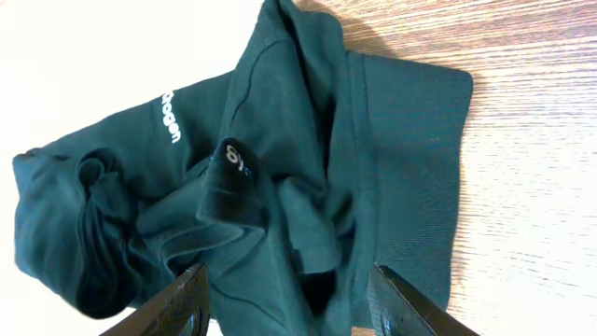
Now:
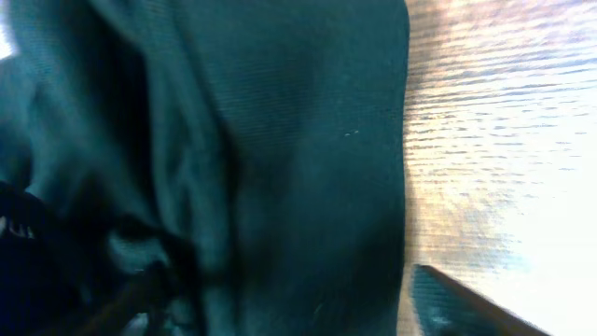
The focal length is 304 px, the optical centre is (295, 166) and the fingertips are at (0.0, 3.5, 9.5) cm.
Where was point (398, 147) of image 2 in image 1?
[458, 150]
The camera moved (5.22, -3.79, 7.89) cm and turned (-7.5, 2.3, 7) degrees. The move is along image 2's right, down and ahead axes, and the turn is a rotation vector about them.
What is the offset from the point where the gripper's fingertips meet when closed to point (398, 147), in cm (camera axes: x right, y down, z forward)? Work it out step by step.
In image 1: (458, 150)
Lens distortion: small
With the camera's turn undone = (458, 150) rotated by (7.5, -2.3, -7) degrees = (440, 91)
Shift in y = 91 − 147 = -56 px
Pixels from centre = 91 − 166 = -75 px
Depth = (focal length × move down − pixels from centre × move ahead) / shift = (304 × (-3.79) − (-75) × 7.89) / (-56) = (-1152.16 − (-591.75)) / (-56) = -560.41 / (-56) = 10.0 cm
Right of the camera = (x − centre x) × depth / focal length = (398 − 295) × 10.0 / 304 = 3.4 cm
Down from the camera = (y − centre y) × depth / focal length = (147 − 166) × 10.0 / 304 = -0.6 cm
Offset = (right, down, depth) − fingertips = (3.4, -0.6, 10.0) − (0.0, 3.5, 9.5) = (3.4, -4.1, 0.5) cm
Between the fingers? no
